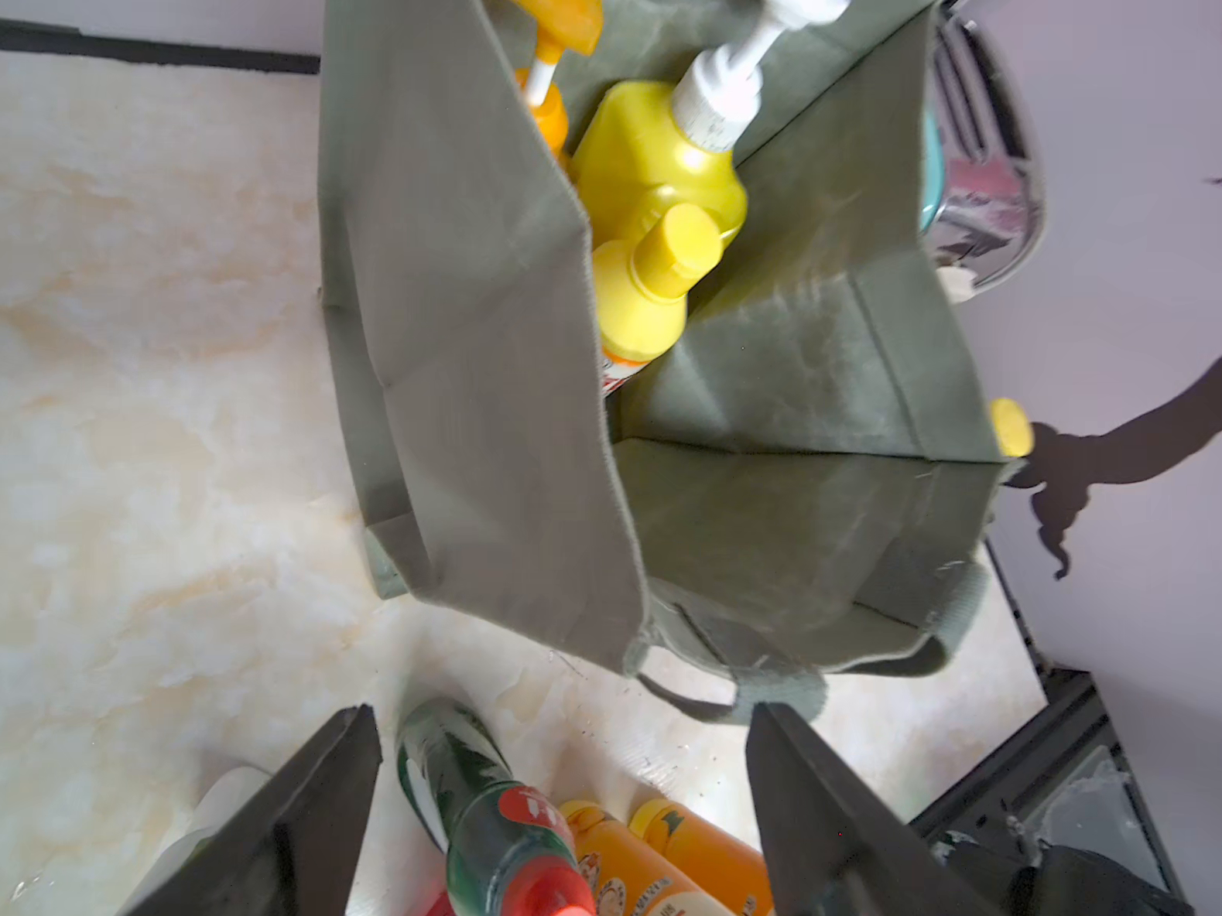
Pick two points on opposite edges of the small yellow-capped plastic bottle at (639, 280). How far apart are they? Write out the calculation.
Physical size ≈ 4.8 cm
Edges: (609, 241), (680, 334)
Apparent size = √((680 - 609)² + (334 - 241)²) = 117 px
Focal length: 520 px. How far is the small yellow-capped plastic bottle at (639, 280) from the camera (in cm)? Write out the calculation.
Depth = focal length × physical size / apparent size = 520 × 4.8 / 117 = 21.3 cm
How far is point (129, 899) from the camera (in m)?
0.249
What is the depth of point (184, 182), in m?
0.359
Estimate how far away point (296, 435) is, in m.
0.347
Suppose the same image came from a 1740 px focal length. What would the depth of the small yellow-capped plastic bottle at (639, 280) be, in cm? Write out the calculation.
Depth = focal length × physical size / apparent size = 1740 × 4.8 / 117 = 71.4 cm
